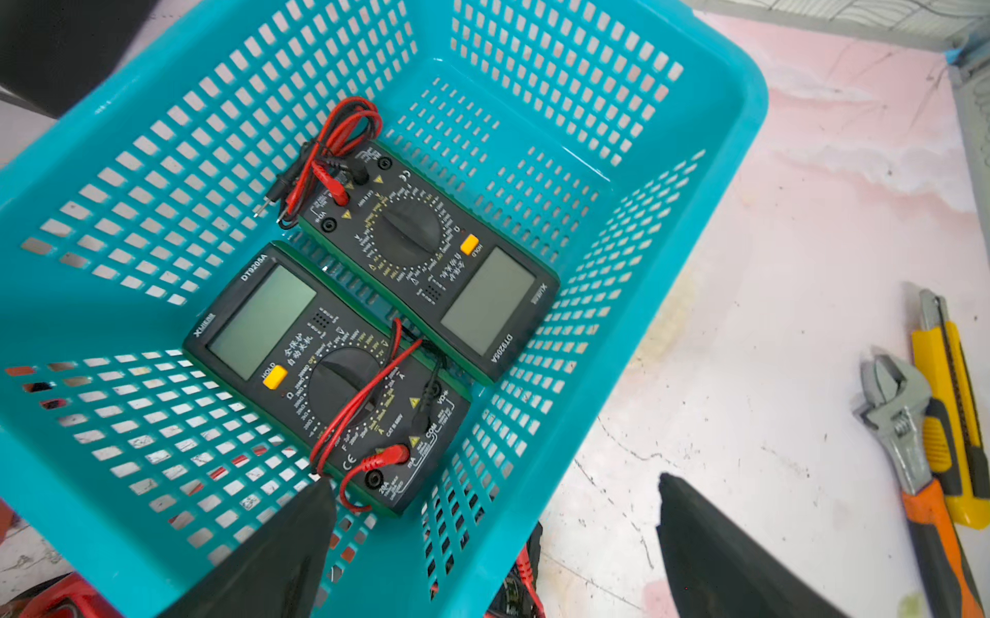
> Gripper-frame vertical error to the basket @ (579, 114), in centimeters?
8.9 cm up
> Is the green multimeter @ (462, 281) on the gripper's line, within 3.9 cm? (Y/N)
Y
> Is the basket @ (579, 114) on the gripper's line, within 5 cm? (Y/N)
N
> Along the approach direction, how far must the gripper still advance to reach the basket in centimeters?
23.4 cm
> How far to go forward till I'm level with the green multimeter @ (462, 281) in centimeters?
14.8 cm
